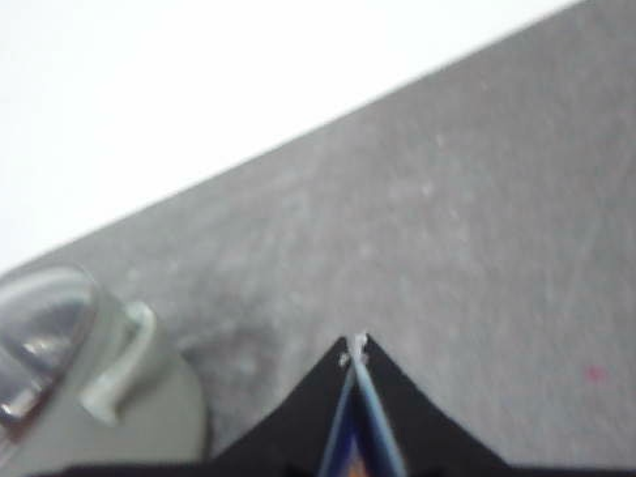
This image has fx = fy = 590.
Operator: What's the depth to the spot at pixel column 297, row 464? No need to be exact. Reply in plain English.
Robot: Looking through the camera, the spot at pixel column 297, row 464 is about 8 cm away.
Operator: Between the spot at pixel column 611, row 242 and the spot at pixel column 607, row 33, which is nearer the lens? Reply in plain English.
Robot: Between the spot at pixel column 607, row 33 and the spot at pixel column 611, row 242, the one closer to the camera is the spot at pixel column 611, row 242.
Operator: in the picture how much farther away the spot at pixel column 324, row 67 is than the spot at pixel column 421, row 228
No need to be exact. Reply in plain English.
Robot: How much farther the spot at pixel column 324, row 67 is than the spot at pixel column 421, row 228 from the camera: 27 cm.
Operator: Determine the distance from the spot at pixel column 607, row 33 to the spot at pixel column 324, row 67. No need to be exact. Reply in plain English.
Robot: Measured in 3D, the distance from the spot at pixel column 607, row 33 to the spot at pixel column 324, row 67 is 34 cm.
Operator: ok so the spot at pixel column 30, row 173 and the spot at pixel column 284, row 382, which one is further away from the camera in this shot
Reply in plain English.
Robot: Of the spot at pixel column 30, row 173 and the spot at pixel column 284, row 382, the more remote from the camera is the spot at pixel column 30, row 173.
